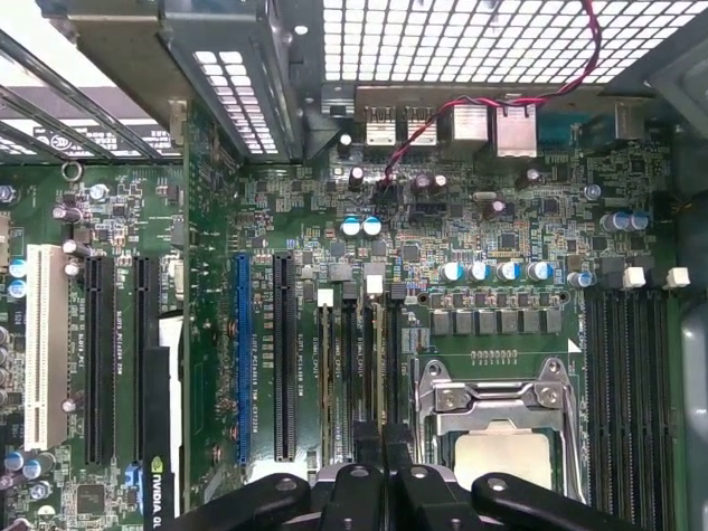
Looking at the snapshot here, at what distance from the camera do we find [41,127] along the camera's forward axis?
16.3 cm

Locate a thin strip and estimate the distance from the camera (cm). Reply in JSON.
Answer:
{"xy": [381, 367], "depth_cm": 20.0}

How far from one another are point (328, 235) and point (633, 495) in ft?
0.61

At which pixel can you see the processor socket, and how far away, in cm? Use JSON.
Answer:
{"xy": [501, 414], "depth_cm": 19.7}

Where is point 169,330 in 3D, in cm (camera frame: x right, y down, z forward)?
(-5.7, 2.0, 13.5)

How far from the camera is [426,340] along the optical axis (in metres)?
0.20

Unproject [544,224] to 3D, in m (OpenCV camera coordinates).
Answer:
(0.090, -0.020, 0.209)

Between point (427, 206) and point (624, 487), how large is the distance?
6.24 inches

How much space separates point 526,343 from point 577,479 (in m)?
0.07

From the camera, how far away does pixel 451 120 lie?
0.602ft

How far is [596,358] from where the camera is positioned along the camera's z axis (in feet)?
0.66

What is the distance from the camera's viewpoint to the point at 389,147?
0.639ft

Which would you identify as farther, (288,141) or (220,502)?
(288,141)

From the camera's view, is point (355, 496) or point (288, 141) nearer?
point (355, 496)

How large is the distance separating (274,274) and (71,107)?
0.10 metres

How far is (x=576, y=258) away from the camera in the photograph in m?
0.21

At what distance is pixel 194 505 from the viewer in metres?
0.13

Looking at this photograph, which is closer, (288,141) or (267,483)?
(267,483)

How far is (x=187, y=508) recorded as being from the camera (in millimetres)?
126
